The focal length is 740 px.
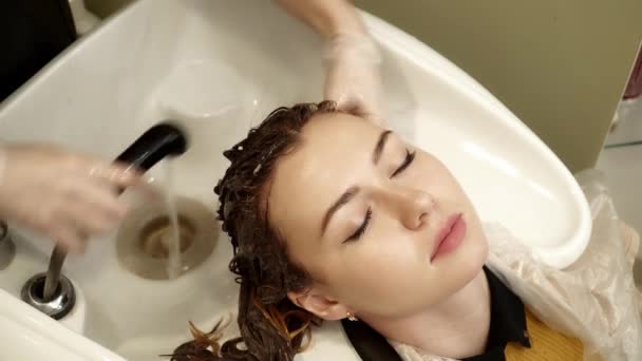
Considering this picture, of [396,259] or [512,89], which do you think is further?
[512,89]

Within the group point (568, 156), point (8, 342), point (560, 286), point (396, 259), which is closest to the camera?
point (8, 342)

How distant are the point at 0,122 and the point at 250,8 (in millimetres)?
348

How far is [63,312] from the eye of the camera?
0.75m

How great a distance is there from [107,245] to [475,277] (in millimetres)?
460

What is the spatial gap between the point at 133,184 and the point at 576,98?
26.9 inches

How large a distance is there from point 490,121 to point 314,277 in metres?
0.31

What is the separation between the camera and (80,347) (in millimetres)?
584

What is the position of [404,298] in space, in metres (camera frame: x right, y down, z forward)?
(0.08, 0.11, 0.71)

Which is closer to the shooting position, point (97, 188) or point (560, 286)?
point (97, 188)

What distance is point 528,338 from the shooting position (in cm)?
82

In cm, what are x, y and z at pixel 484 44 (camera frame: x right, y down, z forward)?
(23, -19, 107)

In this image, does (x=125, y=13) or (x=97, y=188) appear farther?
(x=125, y=13)

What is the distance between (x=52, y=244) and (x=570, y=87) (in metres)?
0.72

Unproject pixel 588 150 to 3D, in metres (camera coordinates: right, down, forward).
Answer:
(0.41, -0.05, 1.13)

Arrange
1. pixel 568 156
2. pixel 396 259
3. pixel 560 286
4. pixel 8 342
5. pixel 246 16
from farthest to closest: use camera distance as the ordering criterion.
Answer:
pixel 568 156, pixel 246 16, pixel 560 286, pixel 396 259, pixel 8 342

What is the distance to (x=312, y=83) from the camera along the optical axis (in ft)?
3.20

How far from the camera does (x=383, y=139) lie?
0.73 meters

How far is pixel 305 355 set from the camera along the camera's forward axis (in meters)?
0.79

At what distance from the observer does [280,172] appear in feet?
2.35

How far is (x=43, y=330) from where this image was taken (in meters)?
0.59

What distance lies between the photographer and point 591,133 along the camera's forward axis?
1098mm

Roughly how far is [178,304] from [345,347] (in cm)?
24
